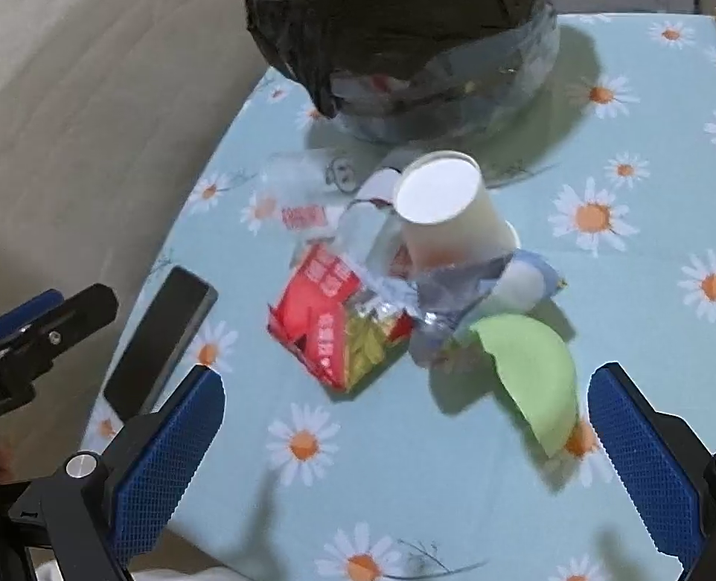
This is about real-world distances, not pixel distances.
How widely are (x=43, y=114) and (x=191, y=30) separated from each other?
9.60 inches

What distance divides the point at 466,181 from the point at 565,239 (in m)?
0.103

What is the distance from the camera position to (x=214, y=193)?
502 millimetres

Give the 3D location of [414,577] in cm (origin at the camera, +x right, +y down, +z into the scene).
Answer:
(3.0, 17.7, 23.9)

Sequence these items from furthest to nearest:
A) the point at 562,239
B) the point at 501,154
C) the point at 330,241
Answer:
the point at 330,241, the point at 501,154, the point at 562,239

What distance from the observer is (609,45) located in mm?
358

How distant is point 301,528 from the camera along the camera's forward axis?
0.283 m

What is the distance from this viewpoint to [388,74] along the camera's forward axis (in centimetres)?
27.7

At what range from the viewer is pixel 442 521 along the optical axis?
0.249m

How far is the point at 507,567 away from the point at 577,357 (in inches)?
5.34

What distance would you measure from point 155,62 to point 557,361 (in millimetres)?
550

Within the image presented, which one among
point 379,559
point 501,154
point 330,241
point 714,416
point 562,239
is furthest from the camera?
point 330,241

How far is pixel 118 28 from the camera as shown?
424 millimetres

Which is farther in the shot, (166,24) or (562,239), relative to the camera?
(166,24)

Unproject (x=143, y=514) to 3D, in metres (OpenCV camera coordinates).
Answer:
(-0.042, 0.044, 0.075)

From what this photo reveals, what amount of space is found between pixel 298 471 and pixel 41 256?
1.126 feet

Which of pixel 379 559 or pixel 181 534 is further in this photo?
pixel 181 534

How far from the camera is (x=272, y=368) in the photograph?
0.354 m

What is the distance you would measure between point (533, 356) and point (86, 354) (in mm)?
474

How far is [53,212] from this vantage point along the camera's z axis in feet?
1.328

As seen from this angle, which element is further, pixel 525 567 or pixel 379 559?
pixel 379 559

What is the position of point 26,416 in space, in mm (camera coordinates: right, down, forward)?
(-380, 154, 409)

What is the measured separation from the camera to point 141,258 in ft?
1.675
